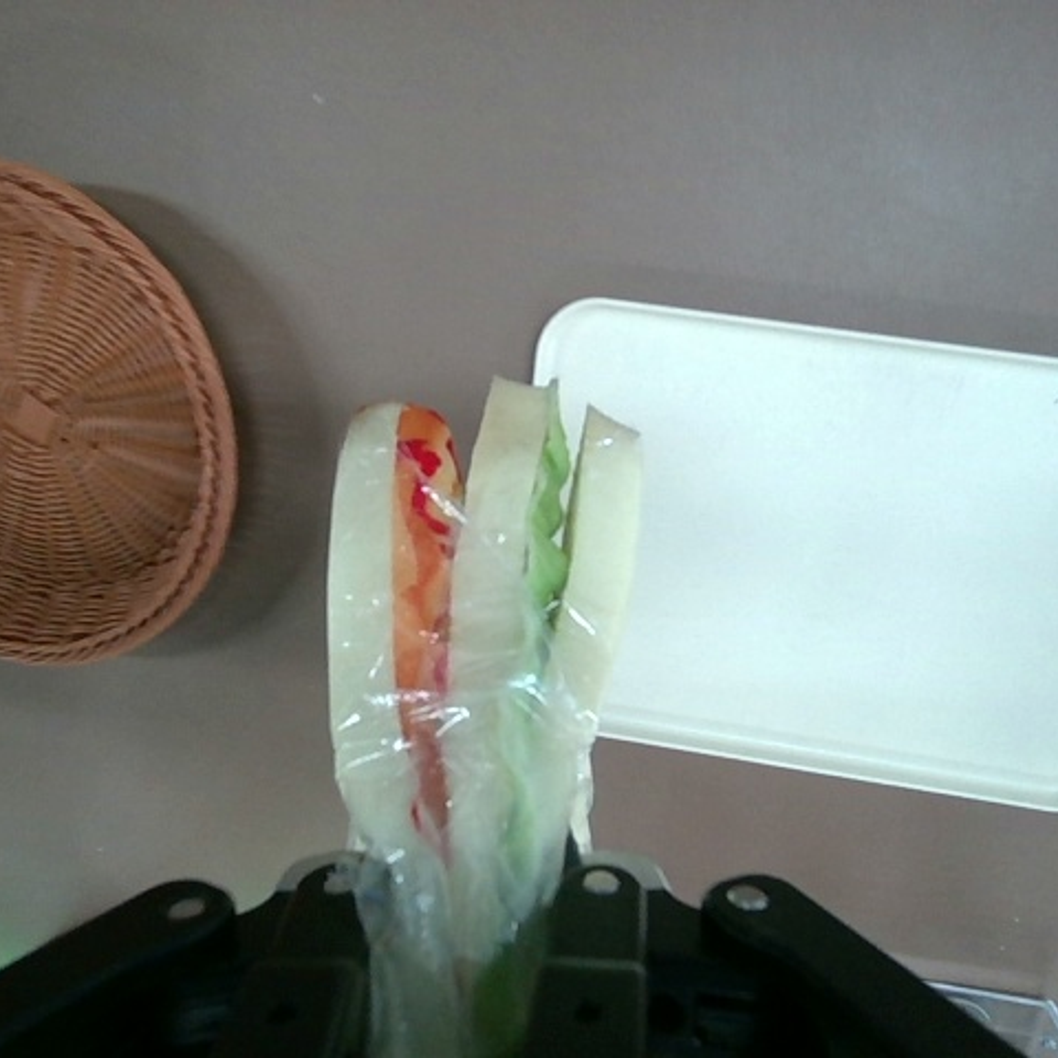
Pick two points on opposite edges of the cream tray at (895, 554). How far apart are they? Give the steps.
Actual span ≈ 26.9 cm
Edge pixels: (842, 776), (899, 338)
Apparent span = √((899 - 842)² + (776 - 338)²) = 442 px
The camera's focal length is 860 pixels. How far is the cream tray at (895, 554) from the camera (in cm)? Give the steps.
Distance = focal length × actual span / apparent span = 860 × 26.9 / 442 = 52.3 cm
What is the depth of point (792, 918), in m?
0.11
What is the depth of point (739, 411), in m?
0.48
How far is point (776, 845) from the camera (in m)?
0.56
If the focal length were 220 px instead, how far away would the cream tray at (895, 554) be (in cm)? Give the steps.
Distance = focal length × actual span / apparent span = 220 × 26.9 / 442 = 13.4 cm
